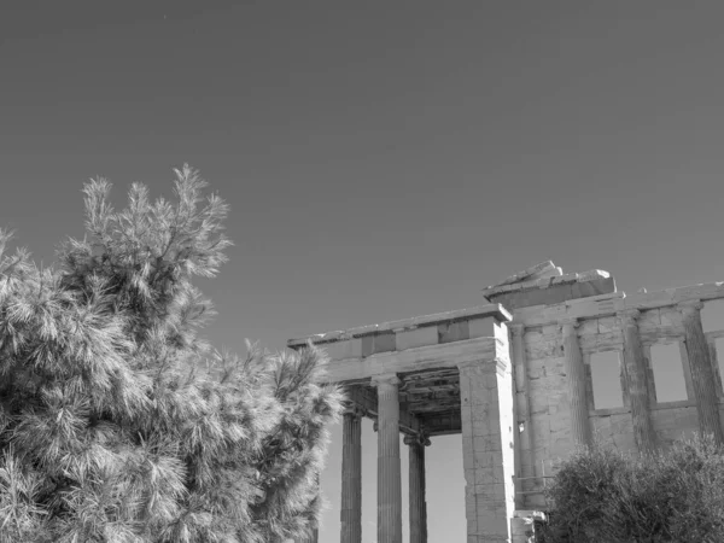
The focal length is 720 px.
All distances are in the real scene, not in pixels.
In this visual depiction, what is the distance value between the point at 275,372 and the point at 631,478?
9659mm

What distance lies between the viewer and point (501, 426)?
18688 mm

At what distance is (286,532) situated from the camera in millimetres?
8641

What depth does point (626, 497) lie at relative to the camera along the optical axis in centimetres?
1494

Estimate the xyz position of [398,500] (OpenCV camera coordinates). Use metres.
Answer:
(1.04, 6.45, 20.17)

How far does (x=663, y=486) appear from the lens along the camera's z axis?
14711 mm

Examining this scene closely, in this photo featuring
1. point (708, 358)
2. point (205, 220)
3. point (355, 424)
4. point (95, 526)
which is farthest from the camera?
point (355, 424)

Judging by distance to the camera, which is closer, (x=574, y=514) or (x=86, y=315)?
(x=86, y=315)

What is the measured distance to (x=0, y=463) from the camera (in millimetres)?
5840

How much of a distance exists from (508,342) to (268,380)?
13.8 metres

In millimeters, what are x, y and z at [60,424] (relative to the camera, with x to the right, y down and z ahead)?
(-2477, 1256, 5887)

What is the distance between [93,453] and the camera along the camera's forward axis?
19.6 ft

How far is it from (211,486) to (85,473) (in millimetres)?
1635

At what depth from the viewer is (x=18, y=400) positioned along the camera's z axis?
20.3 feet

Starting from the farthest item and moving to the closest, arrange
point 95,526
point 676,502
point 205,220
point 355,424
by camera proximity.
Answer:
1. point 355,424
2. point 676,502
3. point 205,220
4. point 95,526

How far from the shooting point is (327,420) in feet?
30.4

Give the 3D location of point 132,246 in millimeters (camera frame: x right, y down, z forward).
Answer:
(-2309, -249, 7188)

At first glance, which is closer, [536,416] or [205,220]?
[205,220]

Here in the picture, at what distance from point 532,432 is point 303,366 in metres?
13.4

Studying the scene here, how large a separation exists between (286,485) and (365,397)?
606 inches

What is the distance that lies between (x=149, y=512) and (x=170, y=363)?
1.45 m

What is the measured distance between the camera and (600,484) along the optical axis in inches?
621

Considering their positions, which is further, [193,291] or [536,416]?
[536,416]
